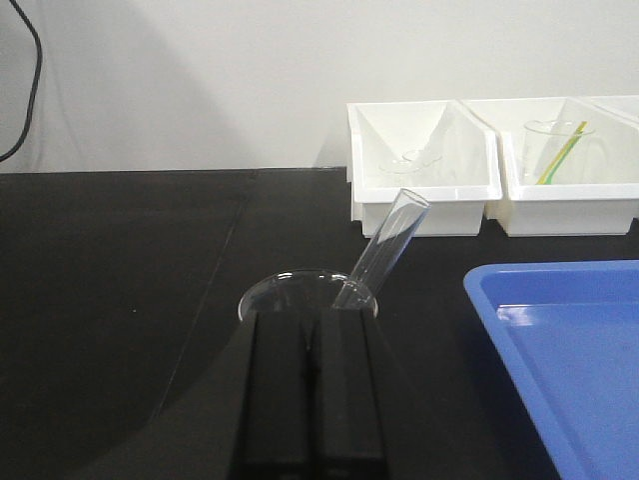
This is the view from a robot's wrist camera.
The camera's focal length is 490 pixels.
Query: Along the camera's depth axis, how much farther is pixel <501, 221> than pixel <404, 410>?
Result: 48 cm.
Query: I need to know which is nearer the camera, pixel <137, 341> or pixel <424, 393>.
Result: Pixel <424, 393>.
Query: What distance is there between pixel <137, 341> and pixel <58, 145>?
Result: 53 cm.
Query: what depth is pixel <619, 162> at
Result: 54 cm.
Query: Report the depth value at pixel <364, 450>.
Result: 7 cm.
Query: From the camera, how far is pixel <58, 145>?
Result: 81 cm.
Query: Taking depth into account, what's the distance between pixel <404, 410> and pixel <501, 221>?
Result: 52 cm.
